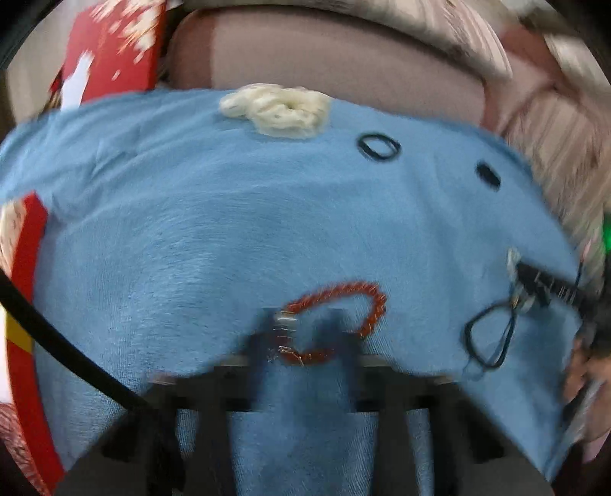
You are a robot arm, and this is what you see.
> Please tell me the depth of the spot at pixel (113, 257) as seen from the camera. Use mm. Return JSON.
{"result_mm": 113}
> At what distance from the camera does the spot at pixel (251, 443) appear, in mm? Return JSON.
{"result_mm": 80}
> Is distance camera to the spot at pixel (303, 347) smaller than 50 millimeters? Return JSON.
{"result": false}
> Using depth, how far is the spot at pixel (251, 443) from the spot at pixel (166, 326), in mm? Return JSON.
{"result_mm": 71}
